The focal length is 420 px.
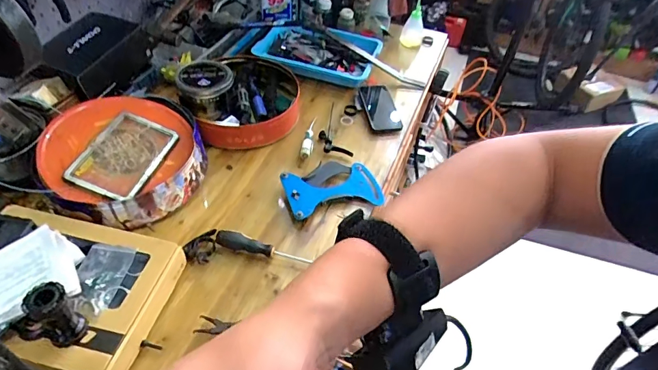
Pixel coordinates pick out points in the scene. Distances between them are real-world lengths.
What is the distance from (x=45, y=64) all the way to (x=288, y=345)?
89.8cm

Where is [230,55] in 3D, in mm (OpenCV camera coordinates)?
(-251, -330, 1077)

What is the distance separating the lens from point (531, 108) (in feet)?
8.581

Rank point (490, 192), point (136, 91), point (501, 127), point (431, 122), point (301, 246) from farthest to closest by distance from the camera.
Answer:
point (501, 127)
point (431, 122)
point (136, 91)
point (301, 246)
point (490, 192)

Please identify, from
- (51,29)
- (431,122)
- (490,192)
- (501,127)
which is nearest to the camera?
(490,192)

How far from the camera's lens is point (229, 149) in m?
0.925

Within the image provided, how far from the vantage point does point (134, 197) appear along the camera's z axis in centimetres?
73.6

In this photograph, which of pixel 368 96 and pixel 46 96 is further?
pixel 368 96

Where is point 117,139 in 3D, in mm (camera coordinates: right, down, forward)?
(-406, -88, 809)

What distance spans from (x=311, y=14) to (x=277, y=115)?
13.94 inches

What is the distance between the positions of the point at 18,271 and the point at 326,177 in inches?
21.12

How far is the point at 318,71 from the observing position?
1113mm

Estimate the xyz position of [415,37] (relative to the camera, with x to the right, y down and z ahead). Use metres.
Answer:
(0.280, -0.479, 1.364)

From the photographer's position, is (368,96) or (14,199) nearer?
(14,199)

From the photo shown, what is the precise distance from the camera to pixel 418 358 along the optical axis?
266 mm

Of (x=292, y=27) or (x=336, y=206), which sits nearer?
(x=336, y=206)

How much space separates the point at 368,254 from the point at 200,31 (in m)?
1.057

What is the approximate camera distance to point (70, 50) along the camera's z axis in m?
0.885

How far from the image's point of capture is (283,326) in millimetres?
195

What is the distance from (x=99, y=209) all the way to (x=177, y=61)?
496mm

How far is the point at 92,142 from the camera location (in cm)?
78.2

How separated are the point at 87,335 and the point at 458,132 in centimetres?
214.2

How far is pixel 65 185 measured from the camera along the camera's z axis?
0.729 metres
